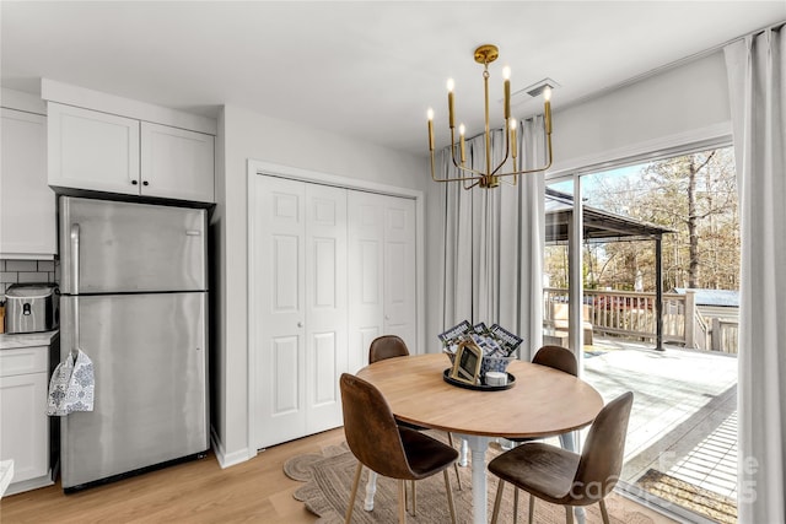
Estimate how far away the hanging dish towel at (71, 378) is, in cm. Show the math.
Endpoints: (71, 352), (71, 413)
Physical span ≈ 36.2 cm
Apparent span = 413 − 352 = 61 px
Focal length ≈ 370 px
Depth = focal length × physical span ÷ apparent span = 370 × 36.2 ÷ 61 = 219.6 cm
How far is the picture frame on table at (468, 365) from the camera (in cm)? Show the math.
Endpoints: (467, 339), (467, 384)
Physical span ≈ 22.5 cm
Apparent span = 384 − 339 = 45 px
Depth = focal length × physical span ÷ apparent span = 370 × 22.5 ÷ 45 = 185.0 cm
